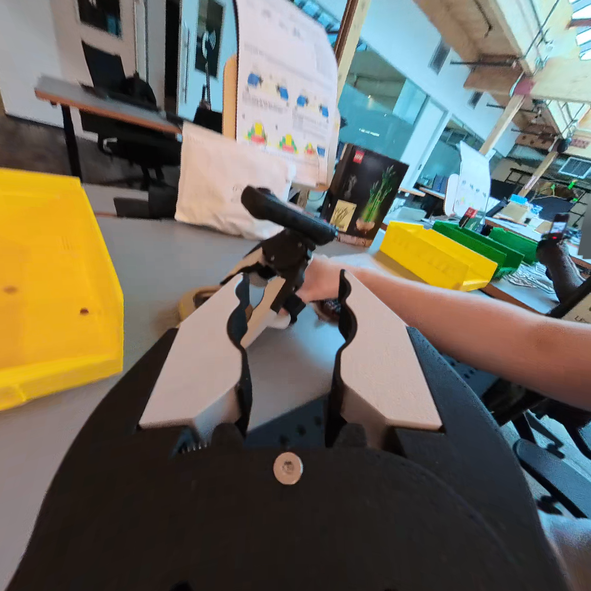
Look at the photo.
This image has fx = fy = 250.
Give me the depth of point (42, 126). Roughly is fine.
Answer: 316 cm
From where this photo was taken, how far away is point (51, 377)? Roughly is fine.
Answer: 19 cm
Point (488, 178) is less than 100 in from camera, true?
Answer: yes
